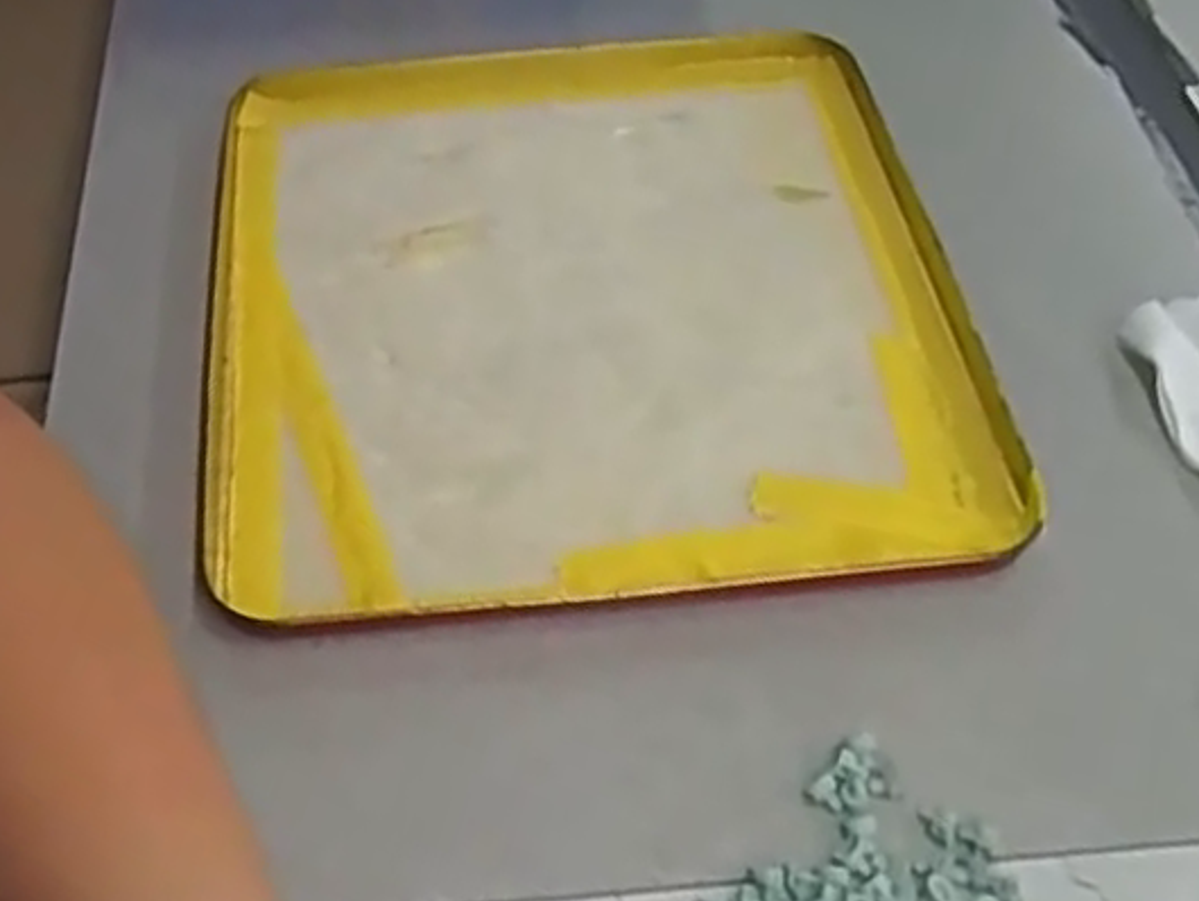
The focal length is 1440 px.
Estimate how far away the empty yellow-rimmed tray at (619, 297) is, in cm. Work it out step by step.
Edge pixels: (198, 546), (1040, 477)
Actual size ≈ 28.6 cm
Apparent size = √((1040 - 198)² + (546 - 477)²) = 845 px
Depth = focal length × actual size / apparent size = 1440 × 28.6 / 845 = 48.7 cm
